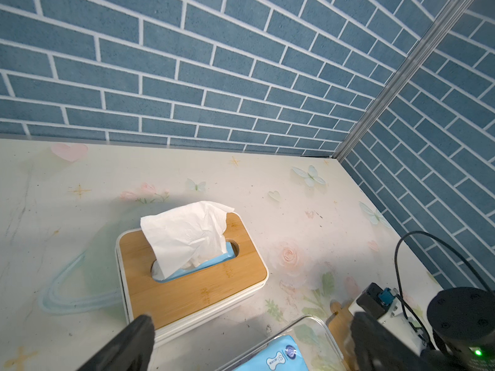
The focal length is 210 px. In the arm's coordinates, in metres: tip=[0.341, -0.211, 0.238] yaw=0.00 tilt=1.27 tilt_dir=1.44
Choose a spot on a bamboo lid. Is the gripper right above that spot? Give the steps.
Bamboo lid: pixel (193, 289)
Spot straight below the gripper: below the picture
Error right in the picture ≈ -0.009 m
Error up in the picture ≈ 0.071 m
Picture right, in the arm's axes = (cos(yaw), sin(yaw)) = (cos(0.00), sin(0.00)) = (1.000, 0.000)
Picture up, in the arm's axes = (-sin(yaw), cos(yaw)) = (0.000, 1.000)
Move = error right × picture right + error up × picture up = -0.009 × (1.000, 0.000) + 0.071 × (0.000, 1.000) = (-0.009, 0.071) m
Target = tip + move = (0.341, -0.211) + (-0.009, 0.071) = (0.332, -0.140) m
Length of the move = √((-0.009)² + 0.071²) = 0.072 m
Lined up (within 0.02 m)? 0.072 ≥ 0.02, so no
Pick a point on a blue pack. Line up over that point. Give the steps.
Blue pack: pixel (278, 357)
Spot straight below the gripper: below the picture
Error right in the picture ≈ 0.100 m
Error up in the picture ≈ 0.015 m
Picture right, in the arm's axes = (cos(yaw), sin(yaw)) = (cos(0.00), sin(0.00)) = (1.000, 0.000)
Picture up, in the arm's axes = (-sin(yaw), cos(yaw)) = (0.000, 1.000)
Move = error right × picture right + error up × picture up = 0.100 × (1.000, 0.000) + 0.015 × (0.000, 1.000) = (0.100, 0.015) m
Target = tip + move = (0.341, -0.211) + (0.100, 0.015) = (0.441, -0.196) m
Length of the move = √(0.100² + 0.015²) = 0.101 m
Lined up before moving (within 0.02 m)? 0.101 ≥ 0.02, so no
